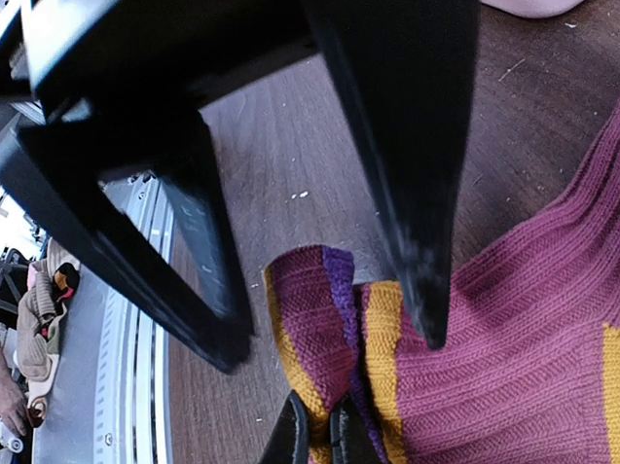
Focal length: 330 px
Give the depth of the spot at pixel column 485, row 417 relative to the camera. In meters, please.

~0.06 meters.

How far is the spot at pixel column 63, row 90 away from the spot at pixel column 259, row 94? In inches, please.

~10 inches.

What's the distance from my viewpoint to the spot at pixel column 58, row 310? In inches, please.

~17 inches.

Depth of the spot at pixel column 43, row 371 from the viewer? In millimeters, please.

~368 millimeters.

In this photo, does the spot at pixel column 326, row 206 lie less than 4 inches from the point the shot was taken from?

No.

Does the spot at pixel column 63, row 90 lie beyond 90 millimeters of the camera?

No.

